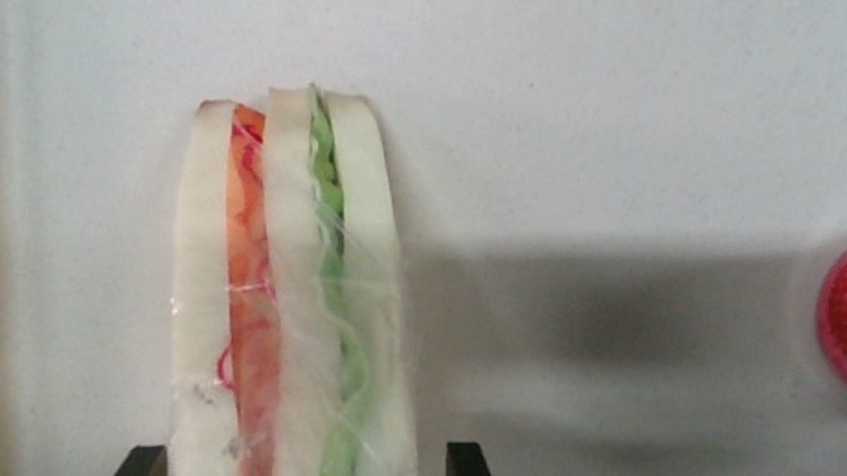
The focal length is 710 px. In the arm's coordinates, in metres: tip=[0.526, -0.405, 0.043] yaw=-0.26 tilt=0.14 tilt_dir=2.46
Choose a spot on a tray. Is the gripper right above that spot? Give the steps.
Tray: pixel (642, 35)
Spot straight below the gripper: (299, 439)
Offset right in the picture ≈ 0.083 m
Offset up in the picture ≈ 0.093 m
Picture right, in the arm's axes = (cos(yaw), sin(yaw)) = (cos(-0.26), sin(-0.26)) = (0.966, -0.257)
Picture up, in the arm's axes = (-sin(yaw), cos(yaw)) = (0.257, 0.966)
Move = offset right * picture right + offset up * picture up = 0.083 * (0.966, -0.257) + 0.093 * (0.257, 0.966) = (0.104, 0.069) m
Target = tip + move = (0.526, -0.405) + (0.104, 0.069) = (0.630, -0.336) m
Distance to move = sqrt(0.104^2 + 0.069^2) = 0.125 m
Lined up (within 0.02 m)? 0.125 >= 0.02, so no
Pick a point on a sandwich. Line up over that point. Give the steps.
Sandwich: pixel (296, 366)
Spot straight below the gripper: (299, 439)
Offset right in the picture ≈ 0.004 m
Offset up in the picture ≈ 0.026 m
Picture right, in the arm's axes = (cos(yaw), sin(yaw)) = (cos(-0.26), sin(-0.26)) = (0.966, -0.257)
Picture up, in the arm's axes = (-sin(yaw), cos(yaw)) = (0.257, 0.966)
Move = offset right * picture right + offset up * picture up = 0.004 * (0.966, -0.257) + 0.026 * (0.257, 0.966) = (0.011, 0.024) m
Target = tip + move = (0.526, -0.405) + (0.011, 0.024) = (0.537, -0.381) m
Distance to move = sqrt(0.011^2 + 0.024^2) = 0.026 m
Already lined up (within 0.02 m)? 0.026 >= 0.02, so no
